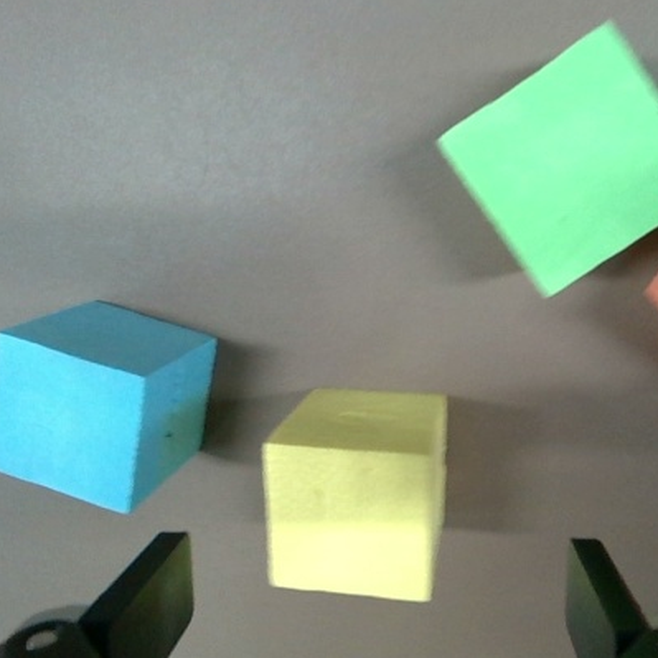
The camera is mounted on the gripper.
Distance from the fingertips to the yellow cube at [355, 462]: 6.1 cm.
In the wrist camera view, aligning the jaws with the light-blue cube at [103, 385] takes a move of 10.6 cm left and 3.6 cm up.
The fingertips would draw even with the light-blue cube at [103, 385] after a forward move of 7.2 cm.
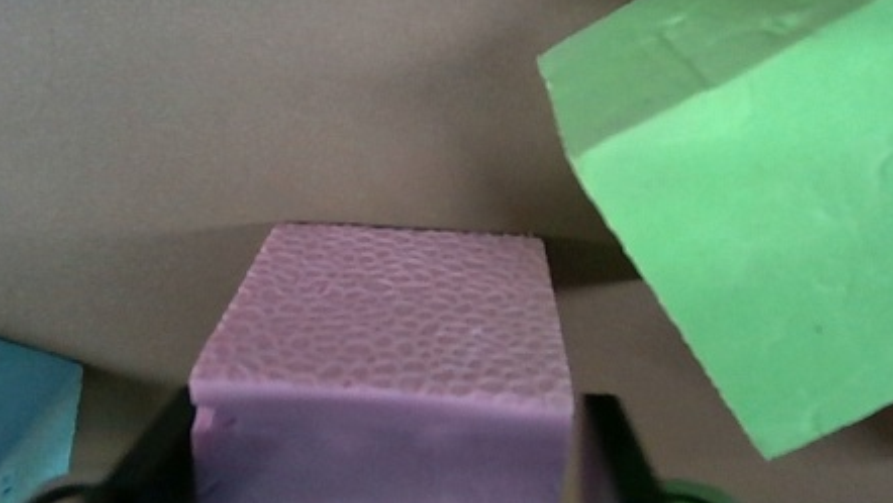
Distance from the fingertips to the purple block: 5.2 cm.
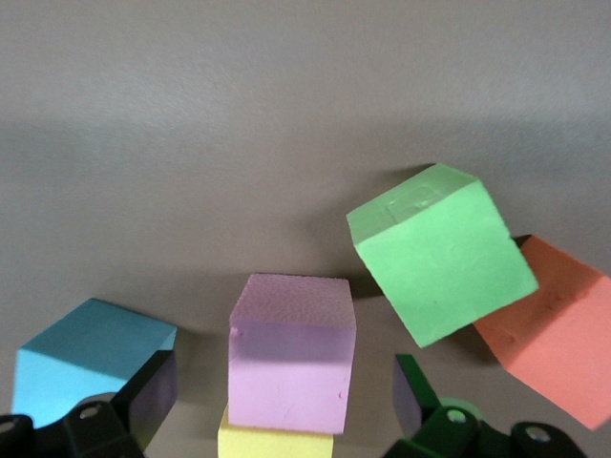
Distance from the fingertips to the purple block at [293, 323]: 2.2 cm.
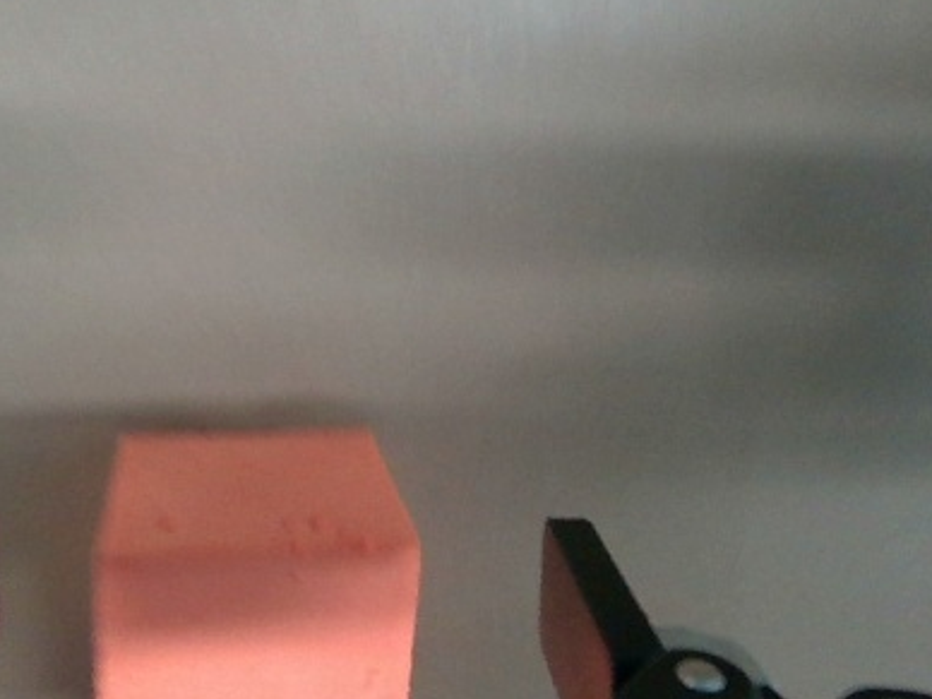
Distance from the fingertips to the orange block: 0.3 cm.
